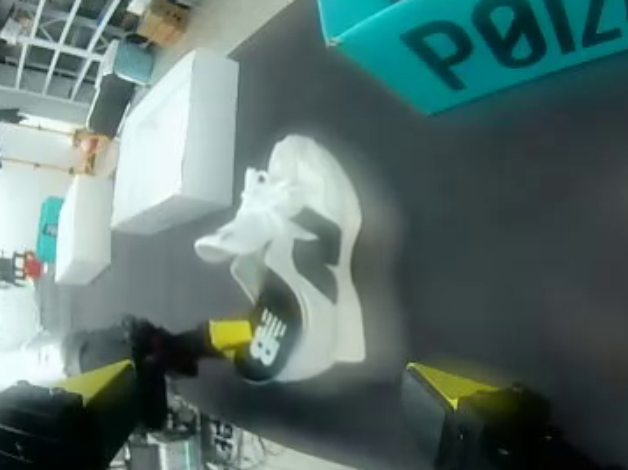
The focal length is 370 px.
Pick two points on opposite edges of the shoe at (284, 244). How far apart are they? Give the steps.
Real size ≈ 23.1 cm
Endpoints: (258, 172), (328, 365)
Size in pixels = √((328 − 258)² + (365 − 172)²) = 205 px
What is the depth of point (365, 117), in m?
0.427
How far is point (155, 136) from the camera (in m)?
0.675
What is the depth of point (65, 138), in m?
4.275
